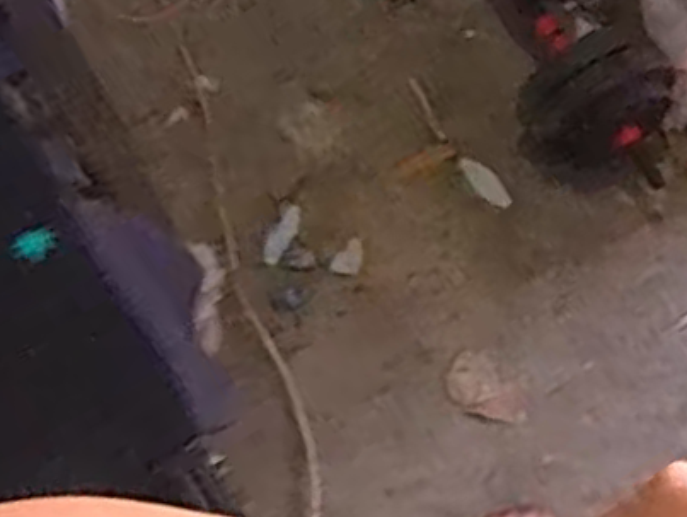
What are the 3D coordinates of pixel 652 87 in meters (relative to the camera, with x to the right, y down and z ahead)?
(0.451, -0.249, 1.552)

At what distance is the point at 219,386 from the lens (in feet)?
4.98

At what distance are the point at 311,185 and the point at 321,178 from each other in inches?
0.78

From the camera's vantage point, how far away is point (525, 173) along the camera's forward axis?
1622mm

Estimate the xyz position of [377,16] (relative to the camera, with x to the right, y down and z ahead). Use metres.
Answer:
(0.057, -0.400, 1.788)

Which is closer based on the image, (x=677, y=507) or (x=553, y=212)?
(x=677, y=507)

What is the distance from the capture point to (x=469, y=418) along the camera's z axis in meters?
1.50

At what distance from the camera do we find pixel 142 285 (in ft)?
5.00

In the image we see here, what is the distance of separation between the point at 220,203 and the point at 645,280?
628 mm

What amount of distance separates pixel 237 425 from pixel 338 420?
13.7 cm

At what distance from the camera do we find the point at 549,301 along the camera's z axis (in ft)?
5.11

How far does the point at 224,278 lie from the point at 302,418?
22.9 centimetres

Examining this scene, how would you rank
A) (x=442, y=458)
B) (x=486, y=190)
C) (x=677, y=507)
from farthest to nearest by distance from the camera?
(x=486, y=190), (x=442, y=458), (x=677, y=507)

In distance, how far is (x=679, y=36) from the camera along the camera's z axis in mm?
1524

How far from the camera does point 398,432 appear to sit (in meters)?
1.50

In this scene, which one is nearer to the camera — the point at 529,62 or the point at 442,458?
the point at 442,458

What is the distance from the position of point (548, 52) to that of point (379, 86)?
0.27m

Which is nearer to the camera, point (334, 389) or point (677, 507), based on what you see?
point (677, 507)

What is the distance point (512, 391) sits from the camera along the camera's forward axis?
1.51 metres

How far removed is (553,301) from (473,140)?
282 mm

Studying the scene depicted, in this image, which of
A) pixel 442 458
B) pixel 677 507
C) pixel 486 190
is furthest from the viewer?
pixel 486 190

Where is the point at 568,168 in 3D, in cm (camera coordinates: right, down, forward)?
(33.7, -13.5, 160.3)

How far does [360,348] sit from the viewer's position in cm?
155.7
